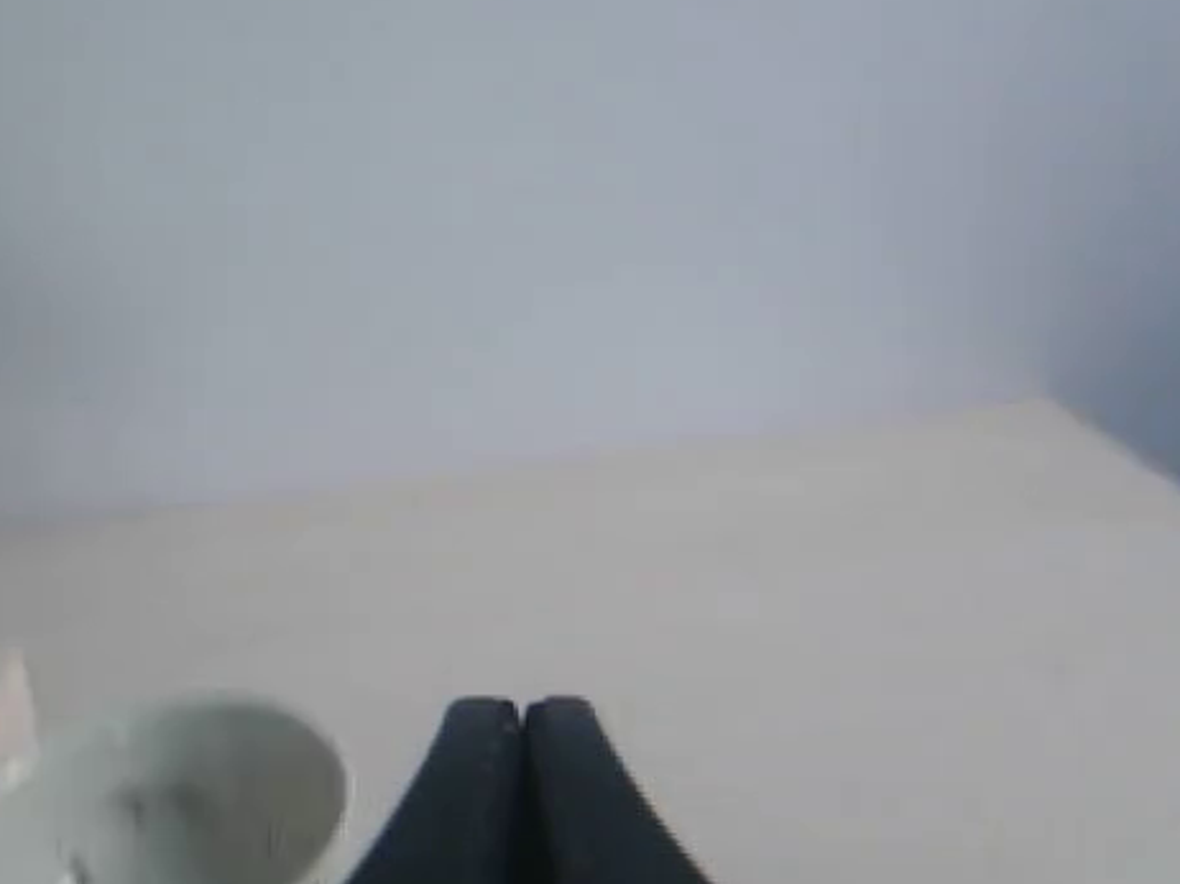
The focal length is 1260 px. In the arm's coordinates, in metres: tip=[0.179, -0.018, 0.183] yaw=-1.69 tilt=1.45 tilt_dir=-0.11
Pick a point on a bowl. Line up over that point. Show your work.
Bowl: pixel (118, 880)
Spot straight below the gripper: below the picture
Offset right in the picture: about -0.143 m
Offset up in the picture: about 0.216 m
Picture right, in the arm's axes = (cos(yaw), sin(yaw)) = (cos(-1.69), sin(-1.69)) = (-0.119, -0.993)
Picture up, in the arm's axes = (-sin(yaw), cos(yaw)) = (0.993, -0.119)
Move = offset right * picture right + offset up * picture up = -0.143 * (-0.119, -0.993) + 0.216 * (0.993, -0.119) = (0.232, 0.116) m
Goal = tip + move = (0.179, -0.018) + (0.232, 0.116) = (0.411, 0.098) m
Length of the move = sqrt(0.232^2 + 0.116^2) = 0.259 m
Lined up before moving (within 0.02 m)? 0.259 >= 0.02, so no
